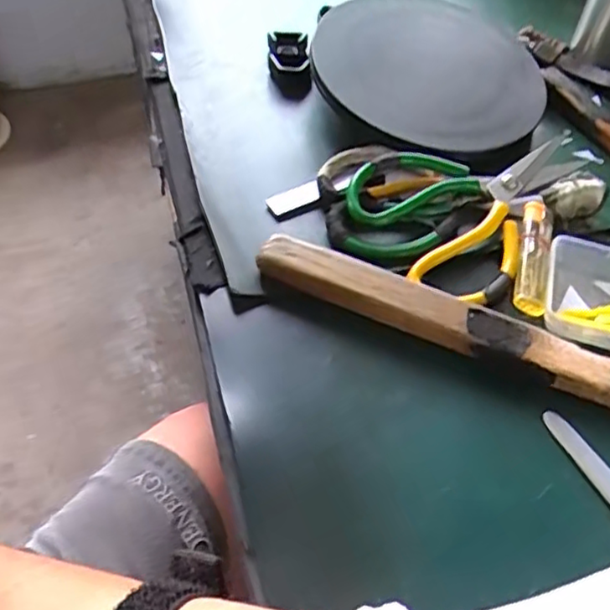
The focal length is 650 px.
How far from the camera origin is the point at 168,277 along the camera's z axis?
140.8cm

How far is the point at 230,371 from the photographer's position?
392 millimetres

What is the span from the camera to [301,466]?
0.370 m

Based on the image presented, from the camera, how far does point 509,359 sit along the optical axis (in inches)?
15.35

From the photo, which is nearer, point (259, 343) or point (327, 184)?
point (259, 343)

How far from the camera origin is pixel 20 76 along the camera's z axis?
1585 mm

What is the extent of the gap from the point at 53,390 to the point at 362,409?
0.953 metres

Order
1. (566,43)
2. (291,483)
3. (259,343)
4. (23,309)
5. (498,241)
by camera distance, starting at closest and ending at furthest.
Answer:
1. (291,483)
2. (259,343)
3. (498,241)
4. (566,43)
5. (23,309)

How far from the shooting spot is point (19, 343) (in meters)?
1.234

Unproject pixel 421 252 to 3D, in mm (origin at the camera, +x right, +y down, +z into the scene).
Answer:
(81, -36, 453)

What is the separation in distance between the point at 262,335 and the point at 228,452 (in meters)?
0.078

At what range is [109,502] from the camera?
46.0cm

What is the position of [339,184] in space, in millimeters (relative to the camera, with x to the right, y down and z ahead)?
(27, -92, 502)

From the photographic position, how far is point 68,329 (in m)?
1.323

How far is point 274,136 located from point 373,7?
16.7cm

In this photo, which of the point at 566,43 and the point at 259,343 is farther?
the point at 566,43

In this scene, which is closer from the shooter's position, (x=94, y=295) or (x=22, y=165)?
(x=94, y=295)

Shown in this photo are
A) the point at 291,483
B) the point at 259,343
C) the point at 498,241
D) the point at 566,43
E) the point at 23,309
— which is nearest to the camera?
the point at 291,483

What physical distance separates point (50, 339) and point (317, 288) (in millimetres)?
1028

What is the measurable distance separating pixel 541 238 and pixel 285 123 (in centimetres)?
24.3

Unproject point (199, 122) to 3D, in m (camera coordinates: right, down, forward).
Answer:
(-0.086, -0.148, 0.531)

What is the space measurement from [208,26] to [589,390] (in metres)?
0.583

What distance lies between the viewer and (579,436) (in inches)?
15.05
